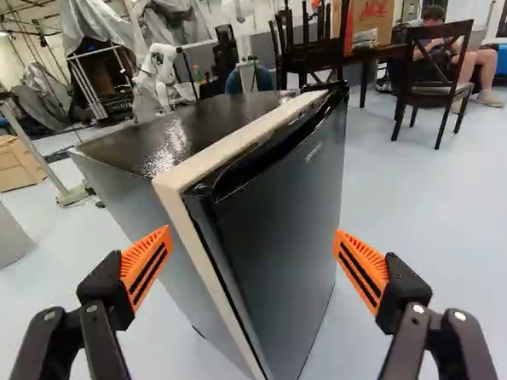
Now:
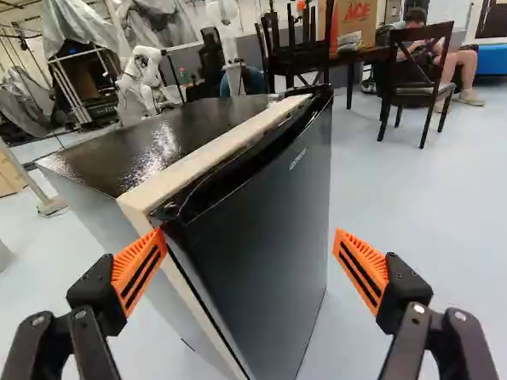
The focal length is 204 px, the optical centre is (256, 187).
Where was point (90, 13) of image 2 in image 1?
[108, 11]
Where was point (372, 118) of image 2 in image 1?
[386, 117]
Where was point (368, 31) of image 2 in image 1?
[384, 29]
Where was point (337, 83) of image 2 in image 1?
[352, 81]
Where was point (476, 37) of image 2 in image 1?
[497, 36]
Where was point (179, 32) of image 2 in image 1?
[193, 30]
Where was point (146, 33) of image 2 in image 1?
[161, 31]
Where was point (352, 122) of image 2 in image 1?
[365, 121]
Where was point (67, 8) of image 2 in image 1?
[86, 6]
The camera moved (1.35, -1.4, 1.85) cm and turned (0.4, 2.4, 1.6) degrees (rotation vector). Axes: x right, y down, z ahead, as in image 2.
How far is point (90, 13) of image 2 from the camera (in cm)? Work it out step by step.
Same point in image 1: (108, 11)
Lens distortion: too large to triangulate
Depth by eye ≈ 387.2 cm
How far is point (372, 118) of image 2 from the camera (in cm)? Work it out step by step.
Same point in image 1: (386, 117)
Lens distortion: small
Without the rotation = (386, 117) rotated by (-0.4, -2.4, -1.6) degrees = (372, 117)
Shift in y = 117 − 118 = -1 px, too small to triangulate
Depth by eye ≈ 252.8 cm
